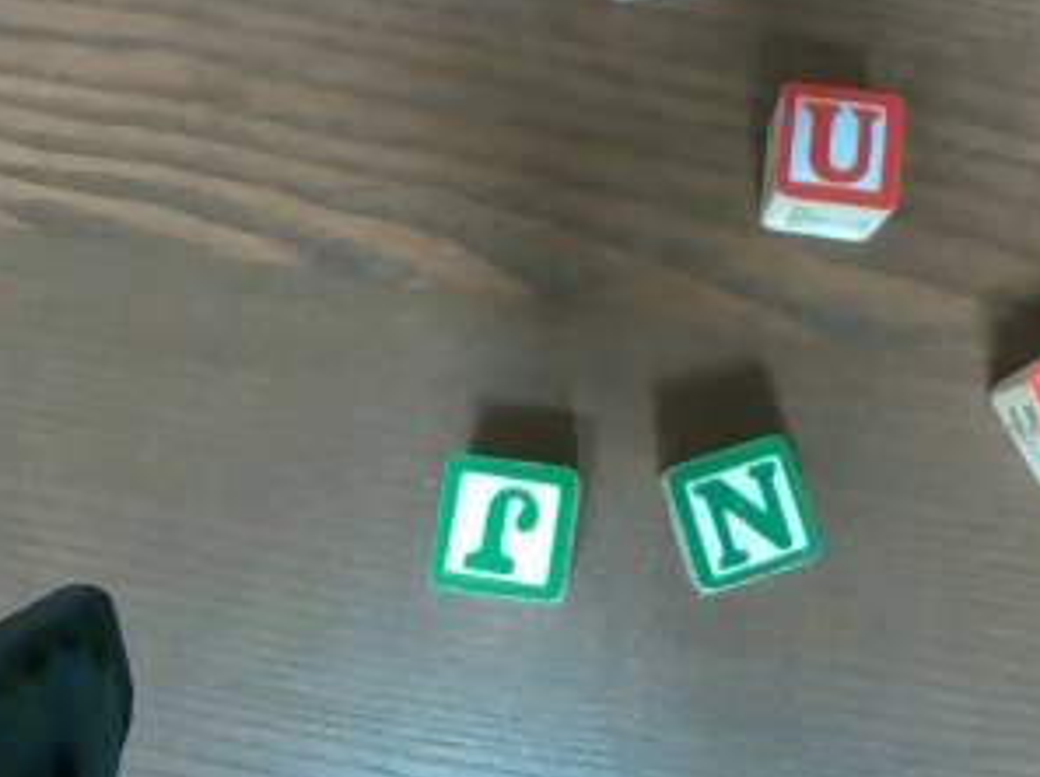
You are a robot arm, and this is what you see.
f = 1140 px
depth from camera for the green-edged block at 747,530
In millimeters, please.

256 millimeters

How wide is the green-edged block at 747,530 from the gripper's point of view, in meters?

0.030 meters

